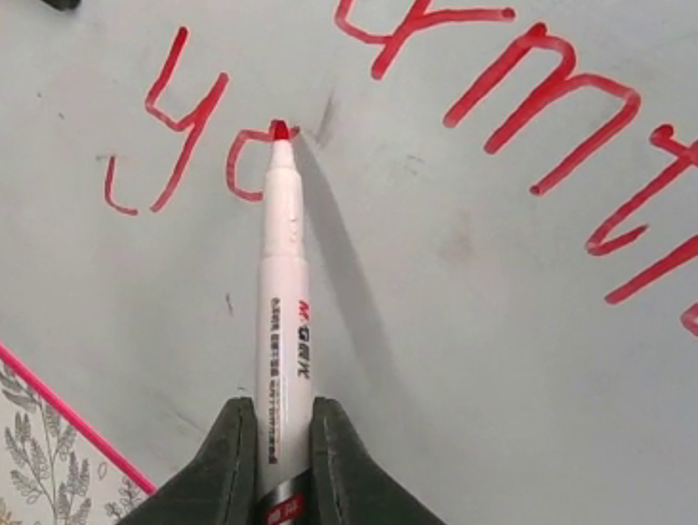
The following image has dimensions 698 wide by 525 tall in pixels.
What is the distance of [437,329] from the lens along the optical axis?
17.3cm

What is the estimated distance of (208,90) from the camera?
0.574ft

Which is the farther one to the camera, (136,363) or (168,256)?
(136,363)

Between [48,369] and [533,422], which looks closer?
[533,422]

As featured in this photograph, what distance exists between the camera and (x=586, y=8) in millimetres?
131

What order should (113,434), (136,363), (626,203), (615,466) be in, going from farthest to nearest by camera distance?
(113,434)
(136,363)
(615,466)
(626,203)

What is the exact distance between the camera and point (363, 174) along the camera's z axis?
16.5 centimetres

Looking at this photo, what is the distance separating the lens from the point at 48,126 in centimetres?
20.5

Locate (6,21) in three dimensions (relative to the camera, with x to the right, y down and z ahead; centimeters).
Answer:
(-9.0, -6.3, 19.5)

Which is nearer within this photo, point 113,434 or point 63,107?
point 63,107

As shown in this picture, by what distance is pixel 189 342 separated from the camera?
0.217 m

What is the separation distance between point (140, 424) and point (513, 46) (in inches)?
6.93

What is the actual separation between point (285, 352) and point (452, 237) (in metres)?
0.049

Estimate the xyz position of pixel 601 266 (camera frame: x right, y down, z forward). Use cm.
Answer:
(4.9, 0.1, 14.9)

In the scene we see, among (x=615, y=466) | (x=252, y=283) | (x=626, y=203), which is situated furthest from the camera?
(x=252, y=283)

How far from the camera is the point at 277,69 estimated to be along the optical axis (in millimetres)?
164

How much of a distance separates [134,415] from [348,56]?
0.495ft

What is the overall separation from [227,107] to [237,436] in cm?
8.7

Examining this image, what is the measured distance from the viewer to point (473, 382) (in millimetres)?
174

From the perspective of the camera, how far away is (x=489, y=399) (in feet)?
0.570

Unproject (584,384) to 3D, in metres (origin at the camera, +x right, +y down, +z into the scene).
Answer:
(0.050, 0.026, 0.161)

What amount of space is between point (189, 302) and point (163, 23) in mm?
75

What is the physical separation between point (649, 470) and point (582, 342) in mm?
32
